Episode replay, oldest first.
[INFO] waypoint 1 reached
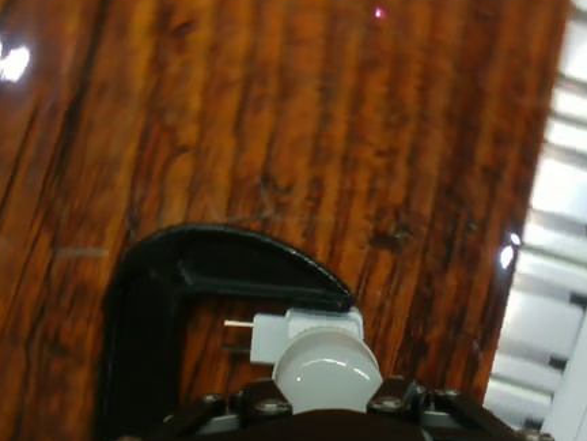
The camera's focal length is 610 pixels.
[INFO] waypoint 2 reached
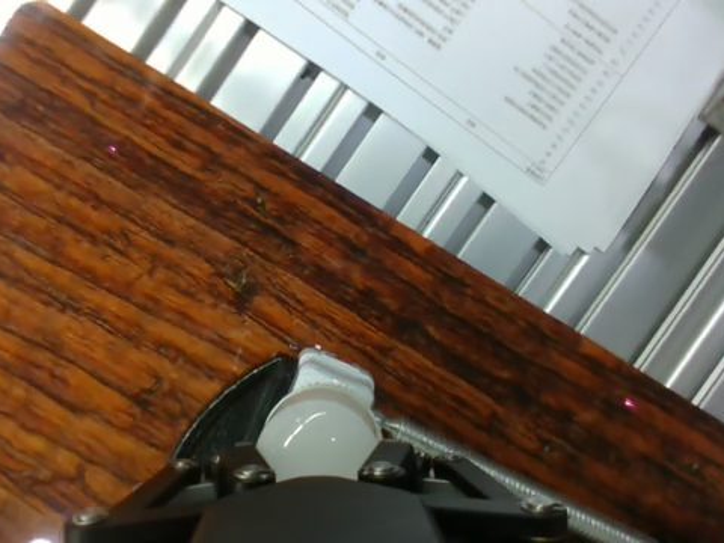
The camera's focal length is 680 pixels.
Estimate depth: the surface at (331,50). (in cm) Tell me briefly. Around 36.4 cm.
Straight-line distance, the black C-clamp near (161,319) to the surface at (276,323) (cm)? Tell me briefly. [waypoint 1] Close to 6.6 cm.
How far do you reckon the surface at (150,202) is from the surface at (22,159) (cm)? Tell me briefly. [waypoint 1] The distance is about 7.7 cm.
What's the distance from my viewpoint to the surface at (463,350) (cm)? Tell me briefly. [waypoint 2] It's roughly 37.8 cm from the lens.
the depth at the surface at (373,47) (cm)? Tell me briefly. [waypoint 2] 36.5 cm from the camera.
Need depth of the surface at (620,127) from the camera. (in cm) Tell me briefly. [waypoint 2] It's about 37.8 cm away.
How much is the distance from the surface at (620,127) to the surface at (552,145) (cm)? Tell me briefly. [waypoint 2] It comes to 3.8 cm.
